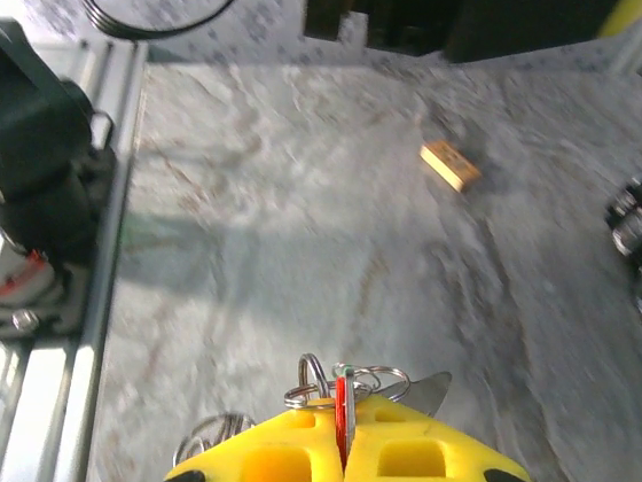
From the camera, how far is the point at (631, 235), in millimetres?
389 millimetres

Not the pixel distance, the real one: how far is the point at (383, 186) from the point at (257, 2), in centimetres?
29.2 centimetres

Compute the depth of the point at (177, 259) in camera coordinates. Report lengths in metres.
0.373 metres

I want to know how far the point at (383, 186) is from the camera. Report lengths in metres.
0.452 metres

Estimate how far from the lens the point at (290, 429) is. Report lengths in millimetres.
76 millimetres

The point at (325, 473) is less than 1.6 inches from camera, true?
No

